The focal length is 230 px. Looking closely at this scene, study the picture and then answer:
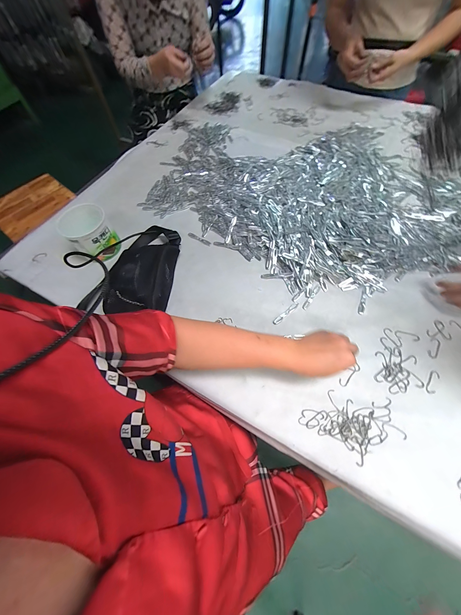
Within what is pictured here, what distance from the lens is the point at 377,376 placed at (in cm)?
40.7

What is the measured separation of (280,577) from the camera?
929 millimetres

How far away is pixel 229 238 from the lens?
0.560 metres

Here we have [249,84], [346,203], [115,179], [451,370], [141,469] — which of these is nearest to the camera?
[141,469]

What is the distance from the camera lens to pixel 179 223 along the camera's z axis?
599 mm

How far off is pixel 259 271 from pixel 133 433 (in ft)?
1.292

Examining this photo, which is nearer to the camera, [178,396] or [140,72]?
[178,396]

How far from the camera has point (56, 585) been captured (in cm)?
14.3

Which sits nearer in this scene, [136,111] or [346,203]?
[346,203]

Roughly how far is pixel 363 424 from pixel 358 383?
6.5cm

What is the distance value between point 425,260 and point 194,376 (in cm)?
56.4

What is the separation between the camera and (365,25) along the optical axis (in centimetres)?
80.0

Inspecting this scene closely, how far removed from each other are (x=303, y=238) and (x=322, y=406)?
351 mm

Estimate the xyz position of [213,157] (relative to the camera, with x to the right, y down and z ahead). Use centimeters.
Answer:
(-5.4, -47.4, 71.8)

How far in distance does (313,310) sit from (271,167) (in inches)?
18.95

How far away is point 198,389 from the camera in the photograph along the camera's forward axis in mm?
411

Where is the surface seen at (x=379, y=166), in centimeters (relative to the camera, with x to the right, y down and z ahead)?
(44.1, -41.7, 67.2)

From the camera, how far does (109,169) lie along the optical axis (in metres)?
0.731

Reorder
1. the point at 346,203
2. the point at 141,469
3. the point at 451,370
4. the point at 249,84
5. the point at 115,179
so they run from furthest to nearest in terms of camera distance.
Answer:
the point at 249,84
the point at 115,179
the point at 346,203
the point at 451,370
the point at 141,469

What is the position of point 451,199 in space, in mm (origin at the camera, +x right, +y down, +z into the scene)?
(585, -284, 600)

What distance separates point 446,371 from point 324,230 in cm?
36.1

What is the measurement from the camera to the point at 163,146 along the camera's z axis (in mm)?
761

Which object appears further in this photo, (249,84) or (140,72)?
(249,84)
